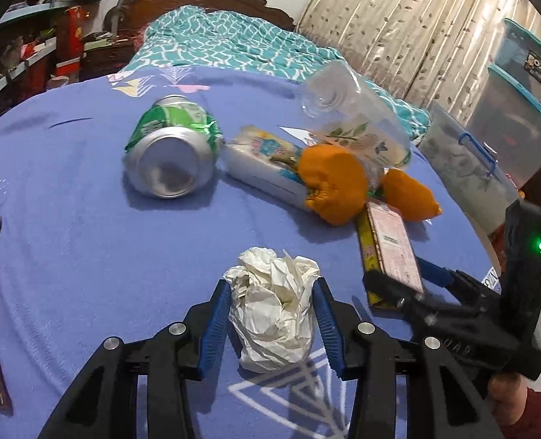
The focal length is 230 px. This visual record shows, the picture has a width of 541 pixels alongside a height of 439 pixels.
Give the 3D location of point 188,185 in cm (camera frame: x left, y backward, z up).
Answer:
(6.4, -16.9, 2.7)

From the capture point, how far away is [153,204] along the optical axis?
17.1cm

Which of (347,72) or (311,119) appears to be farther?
(311,119)

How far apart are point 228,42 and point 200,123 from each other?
1.271 metres

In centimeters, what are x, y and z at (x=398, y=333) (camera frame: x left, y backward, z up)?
(-11.5, -16.3, -10.1)

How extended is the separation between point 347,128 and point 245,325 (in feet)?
0.496

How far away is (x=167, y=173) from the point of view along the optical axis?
0.158 meters

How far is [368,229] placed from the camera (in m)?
0.208

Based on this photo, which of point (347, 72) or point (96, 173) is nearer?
point (347, 72)

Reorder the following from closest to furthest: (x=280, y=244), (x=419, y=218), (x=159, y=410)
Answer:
1. (x=159, y=410)
2. (x=280, y=244)
3. (x=419, y=218)

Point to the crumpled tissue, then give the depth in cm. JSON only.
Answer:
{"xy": [275, 309], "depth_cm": 10.6}

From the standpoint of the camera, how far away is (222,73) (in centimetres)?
44.8

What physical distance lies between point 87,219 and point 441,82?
1663 mm

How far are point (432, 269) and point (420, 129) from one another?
0.874 meters

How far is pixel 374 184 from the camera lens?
0.266 metres

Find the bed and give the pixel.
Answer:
[73,212]

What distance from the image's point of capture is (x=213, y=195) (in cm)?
19.8

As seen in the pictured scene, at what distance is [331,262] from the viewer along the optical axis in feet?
0.629

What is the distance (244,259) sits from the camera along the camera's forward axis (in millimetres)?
121
